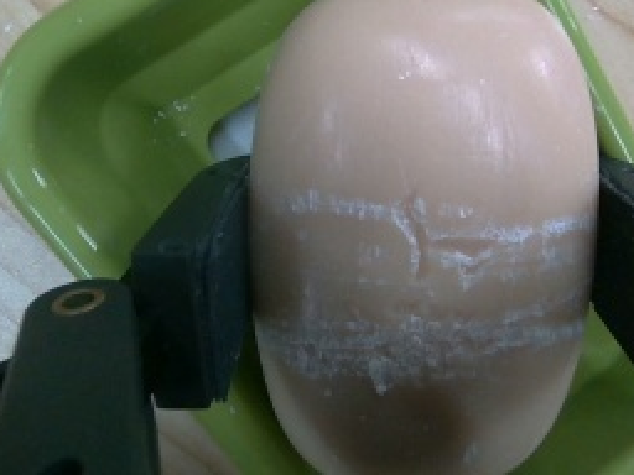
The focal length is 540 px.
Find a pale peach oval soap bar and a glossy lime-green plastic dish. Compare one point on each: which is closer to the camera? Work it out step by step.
Pale peach oval soap bar: pixel (422, 171), depth ≈ 7.3 cm
Glossy lime-green plastic dish: pixel (139, 63), depth ≈ 9.7 cm
Comparison: 7.3 < 9.7
Closer to the camera: pale peach oval soap bar
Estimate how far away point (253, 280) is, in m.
0.087
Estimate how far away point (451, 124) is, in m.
0.072
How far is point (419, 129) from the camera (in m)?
0.072
